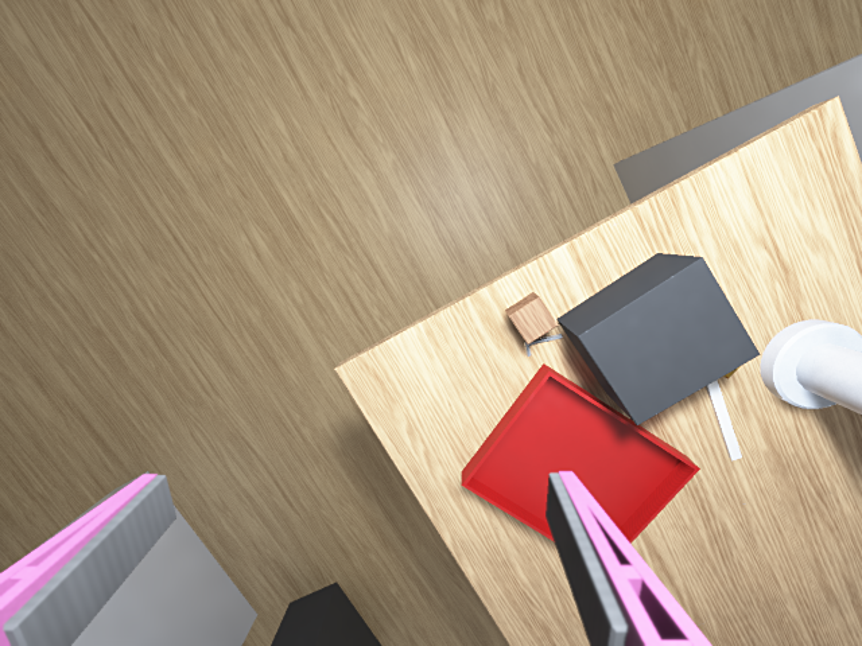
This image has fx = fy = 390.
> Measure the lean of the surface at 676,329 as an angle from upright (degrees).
90
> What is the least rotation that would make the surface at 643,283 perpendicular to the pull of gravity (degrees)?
90
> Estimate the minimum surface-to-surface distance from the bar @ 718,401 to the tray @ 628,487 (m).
0.041
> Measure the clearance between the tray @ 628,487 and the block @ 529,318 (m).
0.038
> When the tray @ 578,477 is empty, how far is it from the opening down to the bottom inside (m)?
0.022
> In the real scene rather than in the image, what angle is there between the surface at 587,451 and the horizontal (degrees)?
0
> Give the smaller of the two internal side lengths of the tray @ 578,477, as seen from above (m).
0.152
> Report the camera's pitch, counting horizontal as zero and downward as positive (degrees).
77
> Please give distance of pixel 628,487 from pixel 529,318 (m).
0.240
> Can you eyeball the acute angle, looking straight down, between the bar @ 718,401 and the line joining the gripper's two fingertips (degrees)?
67
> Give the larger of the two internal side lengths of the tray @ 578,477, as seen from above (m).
0.187
